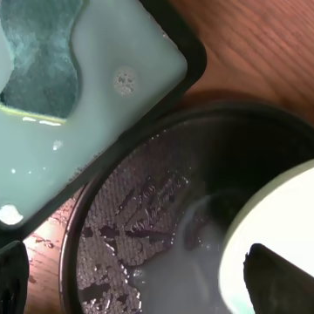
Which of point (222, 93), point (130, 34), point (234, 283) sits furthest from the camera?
point (222, 93)

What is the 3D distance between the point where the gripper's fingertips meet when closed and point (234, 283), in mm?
159

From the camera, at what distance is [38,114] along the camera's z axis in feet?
0.799

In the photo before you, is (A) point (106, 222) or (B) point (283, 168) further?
(B) point (283, 168)

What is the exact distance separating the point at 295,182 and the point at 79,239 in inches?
8.22

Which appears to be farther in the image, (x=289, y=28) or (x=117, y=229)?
(x=289, y=28)

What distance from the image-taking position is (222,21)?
31.3cm

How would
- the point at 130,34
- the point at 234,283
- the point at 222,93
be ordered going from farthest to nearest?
the point at 222,93, the point at 130,34, the point at 234,283

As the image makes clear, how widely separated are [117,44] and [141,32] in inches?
1.07

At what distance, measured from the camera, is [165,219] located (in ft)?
1.024

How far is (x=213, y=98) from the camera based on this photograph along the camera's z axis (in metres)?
0.317

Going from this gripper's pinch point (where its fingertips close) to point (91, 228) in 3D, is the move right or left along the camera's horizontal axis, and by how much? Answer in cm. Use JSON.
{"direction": "left", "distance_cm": 6.1}

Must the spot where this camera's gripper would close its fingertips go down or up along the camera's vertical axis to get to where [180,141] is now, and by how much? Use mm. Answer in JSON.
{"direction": "up", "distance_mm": 50}

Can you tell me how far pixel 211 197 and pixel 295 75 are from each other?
17.4 centimetres

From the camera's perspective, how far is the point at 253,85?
32.9cm

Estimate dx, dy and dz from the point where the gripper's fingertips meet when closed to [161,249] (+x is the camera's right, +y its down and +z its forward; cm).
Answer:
(1.3, 6.9, 21.9)

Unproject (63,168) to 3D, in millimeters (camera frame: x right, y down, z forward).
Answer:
(-94, 11, 276)

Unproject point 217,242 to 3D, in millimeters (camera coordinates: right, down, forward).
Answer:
(69, 98, 330)

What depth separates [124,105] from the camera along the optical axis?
28.5cm

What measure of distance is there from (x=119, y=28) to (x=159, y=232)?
216mm

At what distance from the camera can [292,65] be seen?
0.339m

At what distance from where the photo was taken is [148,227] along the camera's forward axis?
1.009ft

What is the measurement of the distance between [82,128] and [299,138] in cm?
24.8

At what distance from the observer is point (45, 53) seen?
242 mm

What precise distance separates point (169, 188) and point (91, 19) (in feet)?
0.620

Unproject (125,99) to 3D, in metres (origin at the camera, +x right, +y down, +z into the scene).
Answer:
(-0.033, -0.058, 0.285)

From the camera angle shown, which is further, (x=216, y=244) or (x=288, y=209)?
(x=216, y=244)
